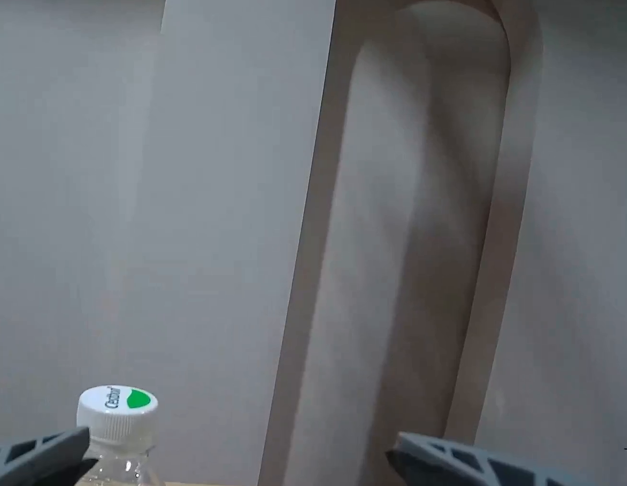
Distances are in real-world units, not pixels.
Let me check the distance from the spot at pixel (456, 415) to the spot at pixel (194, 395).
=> 1.04 m.
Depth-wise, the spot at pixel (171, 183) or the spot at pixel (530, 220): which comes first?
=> The spot at pixel (171, 183).
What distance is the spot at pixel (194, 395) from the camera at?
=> 1.35 m.
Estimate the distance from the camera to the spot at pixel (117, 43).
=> 1.44 m.
